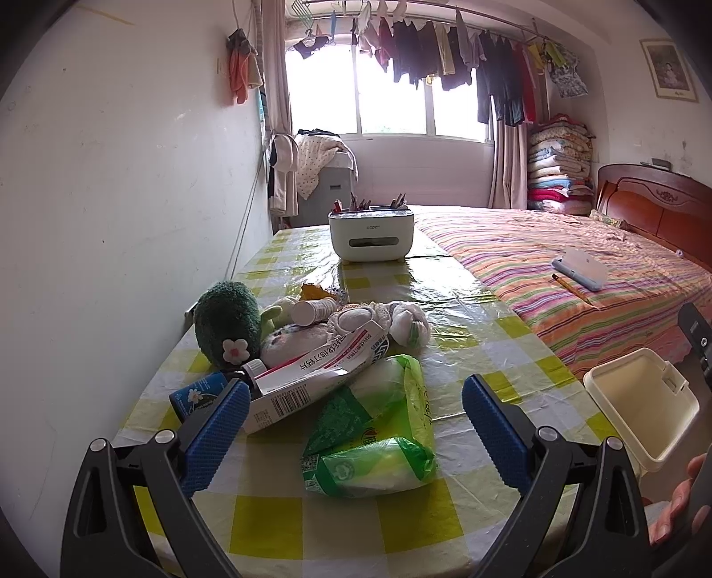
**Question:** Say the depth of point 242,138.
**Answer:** 113.2 centimetres

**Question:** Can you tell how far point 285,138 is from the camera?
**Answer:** 150.7 centimetres

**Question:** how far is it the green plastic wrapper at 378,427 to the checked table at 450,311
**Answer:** 26.4 centimetres

